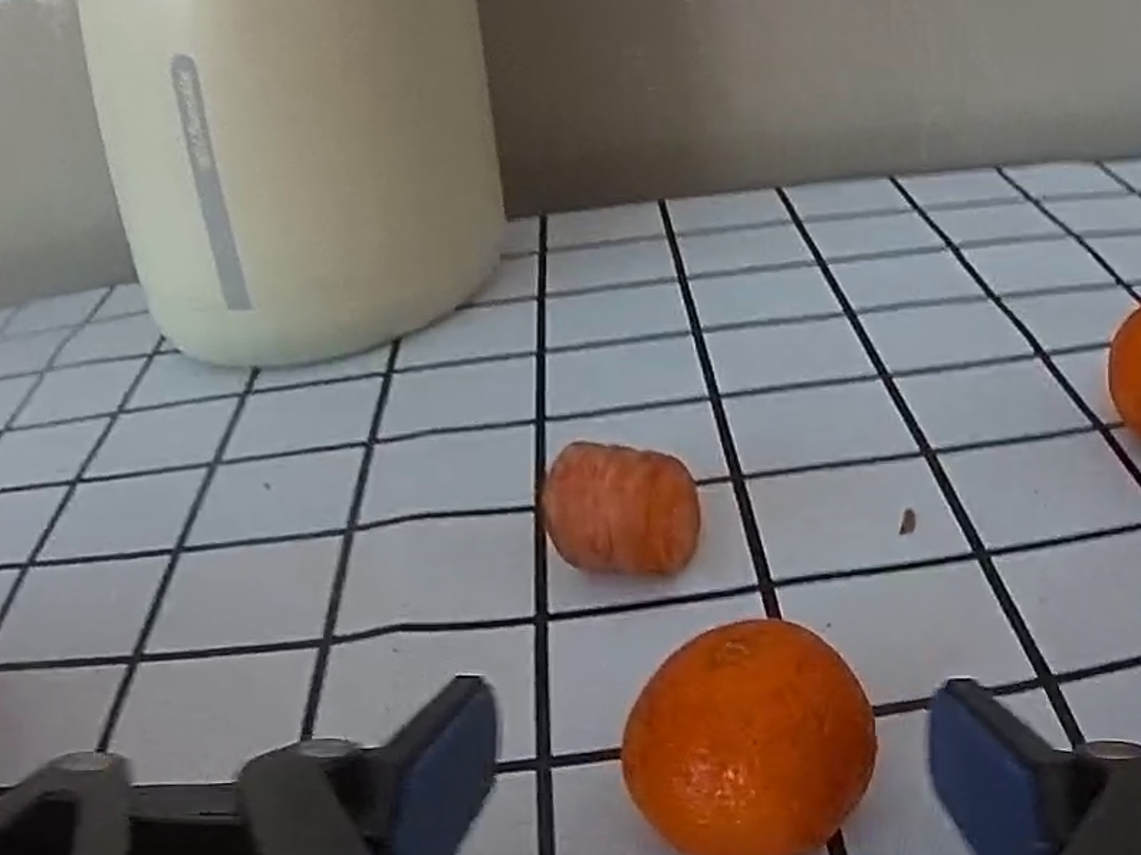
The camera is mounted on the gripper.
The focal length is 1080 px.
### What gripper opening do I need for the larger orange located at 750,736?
4.0 cm

